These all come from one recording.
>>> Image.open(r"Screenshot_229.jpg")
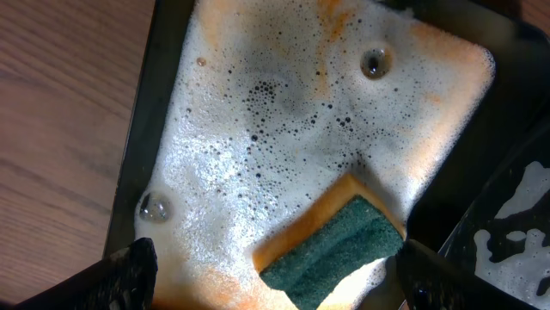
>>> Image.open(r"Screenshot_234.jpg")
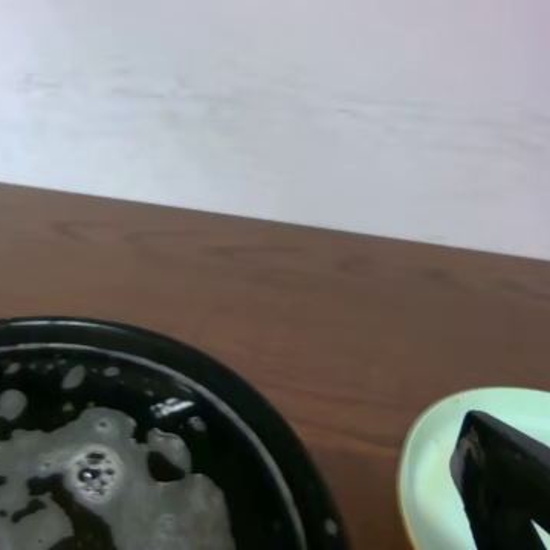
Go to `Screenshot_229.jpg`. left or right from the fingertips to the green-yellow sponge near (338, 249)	right
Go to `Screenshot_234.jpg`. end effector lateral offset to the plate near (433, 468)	right by 13.0 centimeters
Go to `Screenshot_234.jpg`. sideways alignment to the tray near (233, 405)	right by 1.7 centimeters
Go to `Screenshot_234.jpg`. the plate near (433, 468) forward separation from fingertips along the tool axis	14.0 centimeters
